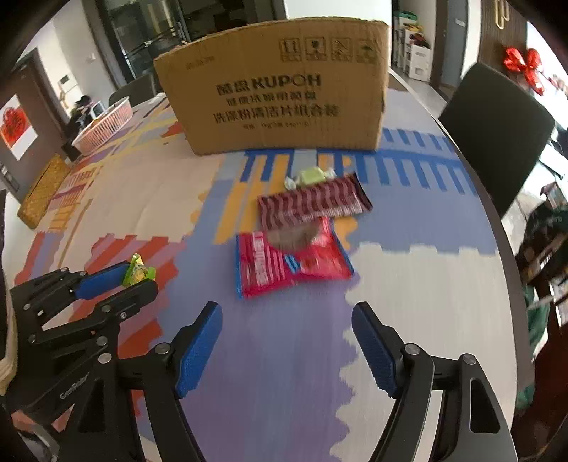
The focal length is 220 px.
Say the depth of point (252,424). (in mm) 110
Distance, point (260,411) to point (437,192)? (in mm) 252
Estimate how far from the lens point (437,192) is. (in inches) 7.3
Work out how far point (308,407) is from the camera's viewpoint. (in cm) 11.4
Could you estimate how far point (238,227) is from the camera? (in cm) 19.5
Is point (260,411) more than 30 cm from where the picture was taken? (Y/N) N
